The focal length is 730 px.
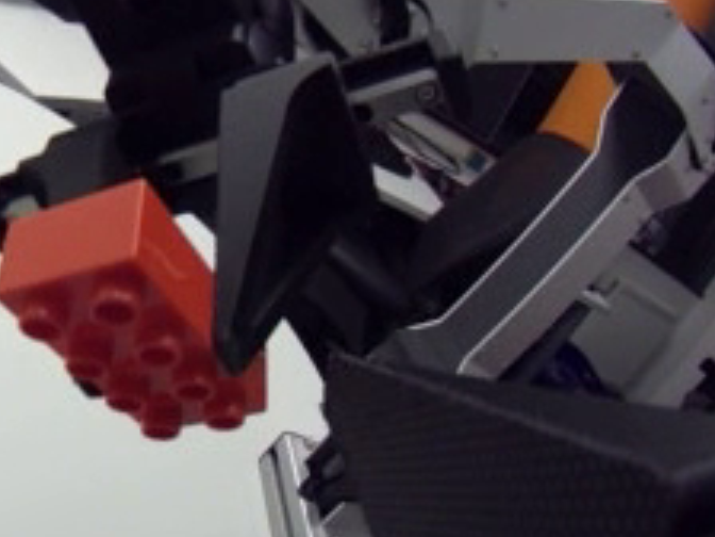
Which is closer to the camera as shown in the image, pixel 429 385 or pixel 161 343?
pixel 429 385

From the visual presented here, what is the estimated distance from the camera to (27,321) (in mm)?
121

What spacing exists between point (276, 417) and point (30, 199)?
0.468 meters

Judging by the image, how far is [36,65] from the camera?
37.30 inches

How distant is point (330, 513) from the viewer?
493 mm

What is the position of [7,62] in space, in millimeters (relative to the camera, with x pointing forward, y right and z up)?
(894, -478, 287)

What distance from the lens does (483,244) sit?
1.124 m

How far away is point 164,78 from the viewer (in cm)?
20.1

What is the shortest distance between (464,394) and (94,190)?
12.9 centimetres

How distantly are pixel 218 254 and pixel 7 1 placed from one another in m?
1.208

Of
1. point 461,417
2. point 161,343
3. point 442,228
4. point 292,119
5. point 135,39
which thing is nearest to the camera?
point 461,417

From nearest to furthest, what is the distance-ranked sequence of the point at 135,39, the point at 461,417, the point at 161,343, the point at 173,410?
the point at 461,417, the point at 161,343, the point at 173,410, the point at 135,39

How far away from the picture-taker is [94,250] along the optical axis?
117mm

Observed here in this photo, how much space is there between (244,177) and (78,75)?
0.972 meters

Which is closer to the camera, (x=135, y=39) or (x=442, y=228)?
(x=135, y=39)

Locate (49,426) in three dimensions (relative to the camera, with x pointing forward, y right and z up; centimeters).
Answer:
(45.6, -20.3, -11.2)

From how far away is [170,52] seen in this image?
0.204 m

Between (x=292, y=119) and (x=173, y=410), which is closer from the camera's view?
(x=173, y=410)

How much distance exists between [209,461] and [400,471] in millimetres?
465

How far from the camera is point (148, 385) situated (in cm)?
14.5

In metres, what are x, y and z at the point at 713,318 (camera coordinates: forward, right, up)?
(3.450, 1.886, -0.296)

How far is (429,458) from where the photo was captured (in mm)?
92

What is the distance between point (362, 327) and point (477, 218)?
0.297 meters
